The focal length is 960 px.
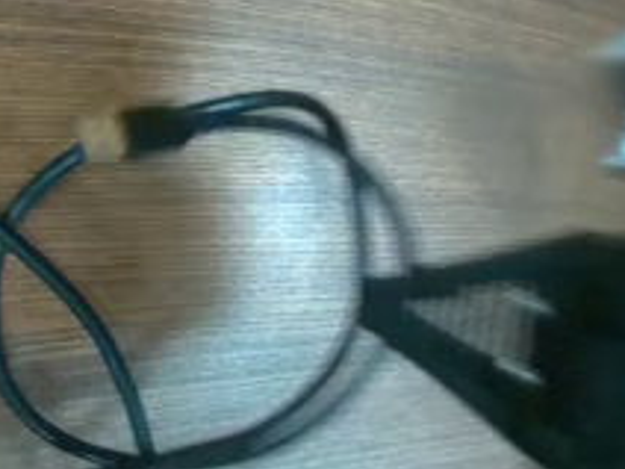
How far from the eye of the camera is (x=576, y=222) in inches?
20.17

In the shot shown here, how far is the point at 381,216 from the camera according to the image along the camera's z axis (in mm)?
415

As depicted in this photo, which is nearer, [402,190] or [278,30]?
[278,30]

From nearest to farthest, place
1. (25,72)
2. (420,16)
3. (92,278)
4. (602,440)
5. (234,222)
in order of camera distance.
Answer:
(602,440)
(25,72)
(92,278)
(234,222)
(420,16)

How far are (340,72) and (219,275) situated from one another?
98 mm

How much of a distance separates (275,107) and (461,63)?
0.361 ft

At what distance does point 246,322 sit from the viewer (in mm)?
372

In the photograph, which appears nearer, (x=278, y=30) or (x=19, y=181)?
(x=19, y=181)

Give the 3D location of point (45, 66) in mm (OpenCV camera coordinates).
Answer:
(-87, -55, 304)

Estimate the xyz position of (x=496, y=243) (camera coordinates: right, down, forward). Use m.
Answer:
(0.087, 0.004, 0.470)

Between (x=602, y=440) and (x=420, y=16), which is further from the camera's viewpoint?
(x=420, y=16)

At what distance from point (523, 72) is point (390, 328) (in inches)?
7.50

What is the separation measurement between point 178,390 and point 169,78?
115 millimetres

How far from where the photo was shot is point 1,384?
0.304 m

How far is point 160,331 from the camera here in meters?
0.345

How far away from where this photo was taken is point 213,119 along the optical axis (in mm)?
351

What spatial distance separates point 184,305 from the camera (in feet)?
1.150

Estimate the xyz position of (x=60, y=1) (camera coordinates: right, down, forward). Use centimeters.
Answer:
(-8.2, -7.6, 30.5)

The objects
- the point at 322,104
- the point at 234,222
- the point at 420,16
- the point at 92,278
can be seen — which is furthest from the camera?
the point at 420,16

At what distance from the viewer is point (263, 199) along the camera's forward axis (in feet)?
1.218

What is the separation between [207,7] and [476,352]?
15.3 centimetres

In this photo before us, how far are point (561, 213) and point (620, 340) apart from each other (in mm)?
240

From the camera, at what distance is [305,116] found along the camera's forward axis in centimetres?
38.1
